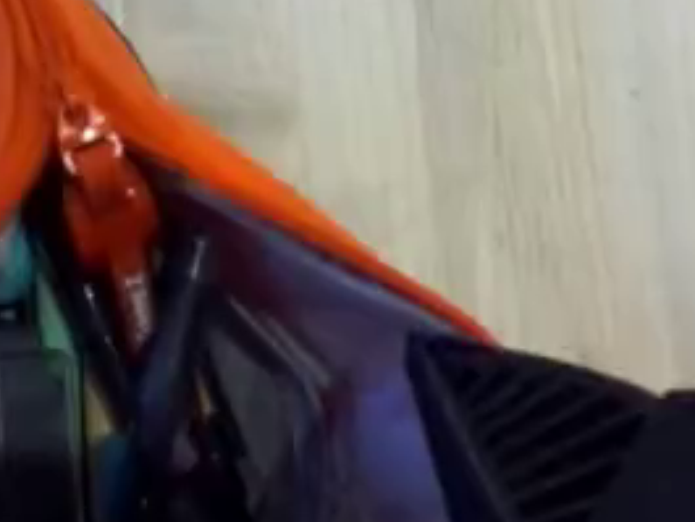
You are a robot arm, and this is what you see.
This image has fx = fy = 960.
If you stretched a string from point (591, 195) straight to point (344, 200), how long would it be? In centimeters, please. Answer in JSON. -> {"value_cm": 9.4}
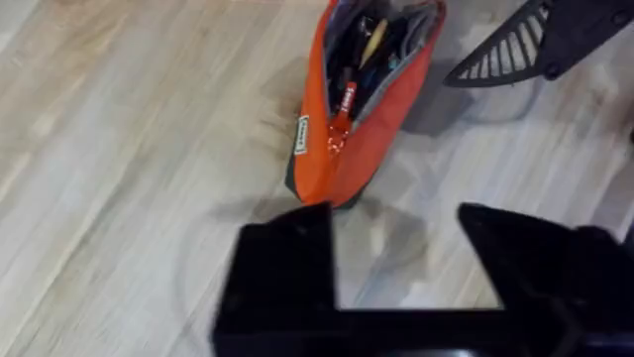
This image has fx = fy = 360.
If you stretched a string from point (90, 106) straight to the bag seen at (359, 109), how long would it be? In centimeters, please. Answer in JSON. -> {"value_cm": 28.6}
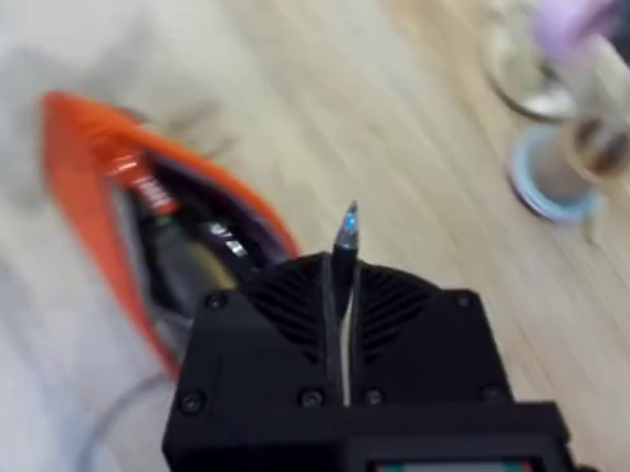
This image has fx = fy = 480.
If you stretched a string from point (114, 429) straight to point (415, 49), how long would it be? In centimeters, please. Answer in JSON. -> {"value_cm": 37.4}
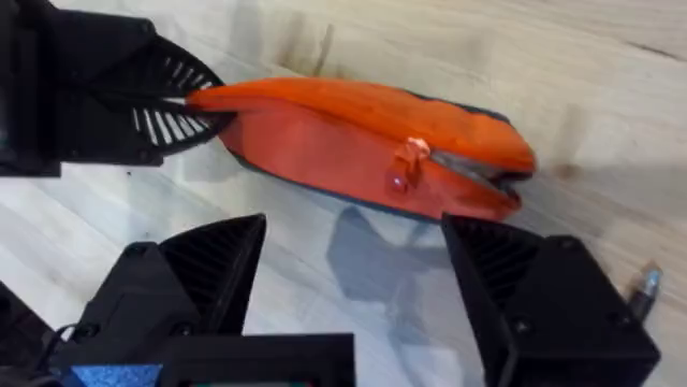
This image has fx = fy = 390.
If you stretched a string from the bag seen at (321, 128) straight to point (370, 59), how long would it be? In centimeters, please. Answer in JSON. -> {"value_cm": 10.5}
